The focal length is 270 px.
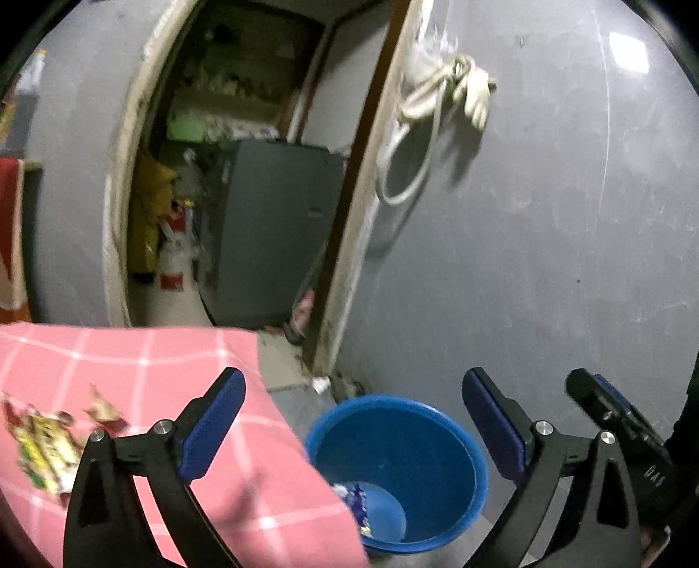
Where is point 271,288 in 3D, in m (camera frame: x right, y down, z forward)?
(-0.357, -0.028, 1.167)

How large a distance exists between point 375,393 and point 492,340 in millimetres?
522

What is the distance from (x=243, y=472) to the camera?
167 mm

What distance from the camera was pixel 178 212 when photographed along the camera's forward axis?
4.017 feet

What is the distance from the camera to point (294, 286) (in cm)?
123.2

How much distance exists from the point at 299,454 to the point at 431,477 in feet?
1.132

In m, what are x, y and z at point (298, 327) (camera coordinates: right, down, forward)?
(-0.244, 0.151, 1.225)

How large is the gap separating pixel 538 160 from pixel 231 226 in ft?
3.358

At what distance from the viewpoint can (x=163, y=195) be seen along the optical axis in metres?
1.128

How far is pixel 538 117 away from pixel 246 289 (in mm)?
1208

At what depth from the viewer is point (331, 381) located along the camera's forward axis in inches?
40.72

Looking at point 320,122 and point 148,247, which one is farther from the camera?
point 320,122

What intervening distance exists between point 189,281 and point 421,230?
1339mm

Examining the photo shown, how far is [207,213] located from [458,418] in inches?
54.13

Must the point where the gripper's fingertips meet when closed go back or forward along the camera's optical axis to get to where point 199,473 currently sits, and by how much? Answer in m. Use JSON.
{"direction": "back", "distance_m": 0.072}

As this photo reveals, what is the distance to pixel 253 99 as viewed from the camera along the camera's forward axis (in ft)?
4.624

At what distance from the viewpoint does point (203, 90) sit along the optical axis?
3.870ft

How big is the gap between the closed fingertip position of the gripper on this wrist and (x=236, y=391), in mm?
58

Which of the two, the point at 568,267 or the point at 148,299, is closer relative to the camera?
the point at 568,267

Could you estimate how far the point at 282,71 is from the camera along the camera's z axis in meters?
1.389

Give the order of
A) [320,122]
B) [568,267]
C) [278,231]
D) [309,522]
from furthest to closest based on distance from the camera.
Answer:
[320,122] > [278,231] > [568,267] > [309,522]

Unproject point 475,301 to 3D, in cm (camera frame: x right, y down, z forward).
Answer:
(32.8, 1.9, 65.2)

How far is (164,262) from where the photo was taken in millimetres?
1257

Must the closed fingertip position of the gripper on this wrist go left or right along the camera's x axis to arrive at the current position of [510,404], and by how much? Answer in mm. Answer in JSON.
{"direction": "right", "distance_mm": 55}

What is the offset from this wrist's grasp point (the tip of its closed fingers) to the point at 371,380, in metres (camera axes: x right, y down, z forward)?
(0.078, 0.294, 0.856)

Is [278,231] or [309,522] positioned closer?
[309,522]

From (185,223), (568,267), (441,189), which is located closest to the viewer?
(568,267)
